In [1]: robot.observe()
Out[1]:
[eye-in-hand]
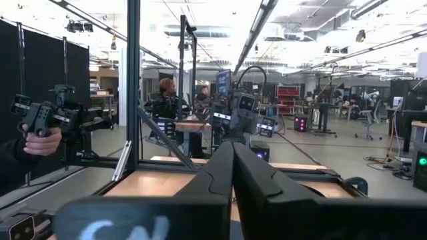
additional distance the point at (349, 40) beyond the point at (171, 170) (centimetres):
379.0
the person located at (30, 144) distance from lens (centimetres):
54.0
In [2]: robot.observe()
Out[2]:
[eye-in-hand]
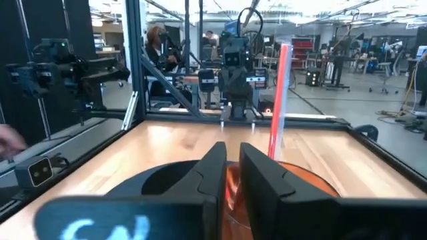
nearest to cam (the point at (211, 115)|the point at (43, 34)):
point at (211, 115)
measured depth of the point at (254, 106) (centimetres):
73.6
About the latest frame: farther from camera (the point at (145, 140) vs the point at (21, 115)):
point at (21, 115)
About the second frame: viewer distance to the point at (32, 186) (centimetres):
36.9
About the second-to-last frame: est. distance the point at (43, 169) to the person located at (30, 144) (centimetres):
248.2
